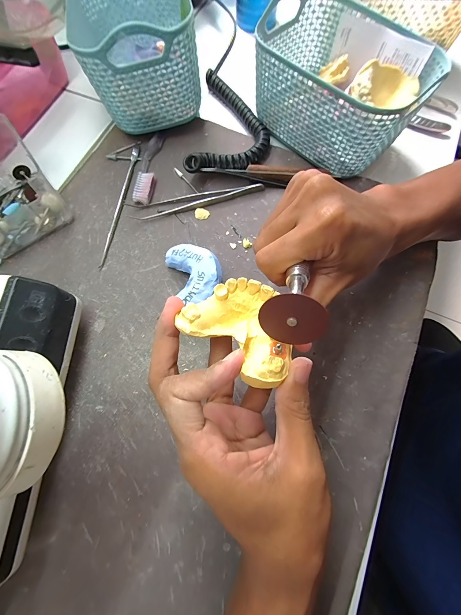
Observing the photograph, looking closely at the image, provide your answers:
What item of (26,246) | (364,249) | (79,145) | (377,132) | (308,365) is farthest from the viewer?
(79,145)

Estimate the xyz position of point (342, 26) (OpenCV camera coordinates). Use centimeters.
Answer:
(11.9, -29.9, 27.7)

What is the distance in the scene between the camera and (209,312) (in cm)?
16.1

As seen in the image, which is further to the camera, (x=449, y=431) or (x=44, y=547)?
(x=449, y=431)

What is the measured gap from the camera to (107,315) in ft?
0.804

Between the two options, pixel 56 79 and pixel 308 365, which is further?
pixel 56 79

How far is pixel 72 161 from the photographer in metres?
0.302

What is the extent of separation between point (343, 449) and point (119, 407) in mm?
188

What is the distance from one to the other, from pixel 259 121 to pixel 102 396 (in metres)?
0.339

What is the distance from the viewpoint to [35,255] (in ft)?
0.866

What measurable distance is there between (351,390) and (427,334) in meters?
0.511

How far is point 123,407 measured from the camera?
22.1cm

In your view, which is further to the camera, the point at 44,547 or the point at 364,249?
the point at 44,547

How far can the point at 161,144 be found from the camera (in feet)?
0.985

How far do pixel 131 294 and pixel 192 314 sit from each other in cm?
12.4

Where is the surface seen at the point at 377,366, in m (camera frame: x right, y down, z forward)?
(0.131, 0.053, 0.231)

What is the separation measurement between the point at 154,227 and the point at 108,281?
0.242ft

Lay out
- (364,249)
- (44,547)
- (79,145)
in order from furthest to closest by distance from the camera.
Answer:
(79,145)
(44,547)
(364,249)

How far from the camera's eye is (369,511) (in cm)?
19.9

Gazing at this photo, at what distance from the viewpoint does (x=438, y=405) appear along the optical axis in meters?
0.313

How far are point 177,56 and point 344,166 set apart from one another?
7.46 inches

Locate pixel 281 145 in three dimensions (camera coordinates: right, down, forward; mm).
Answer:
(61, -195, 314)

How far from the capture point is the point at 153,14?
31.7 cm
